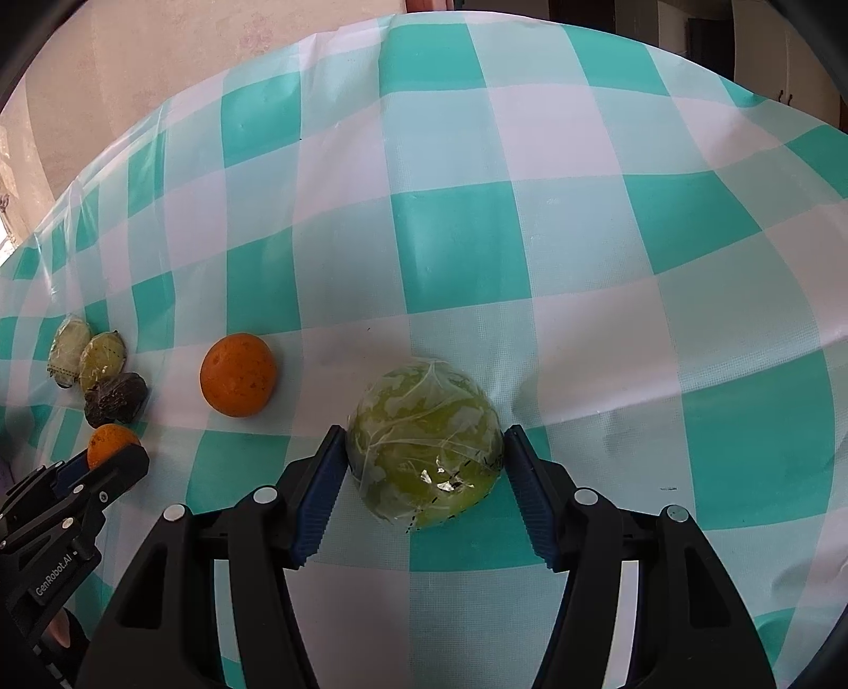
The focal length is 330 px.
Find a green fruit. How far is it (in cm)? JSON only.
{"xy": [425, 443], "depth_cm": 9.5}
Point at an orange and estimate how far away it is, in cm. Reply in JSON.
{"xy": [239, 367], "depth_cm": 12.9}
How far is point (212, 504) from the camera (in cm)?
11.6
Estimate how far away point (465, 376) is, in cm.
11.6
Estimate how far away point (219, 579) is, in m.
0.09
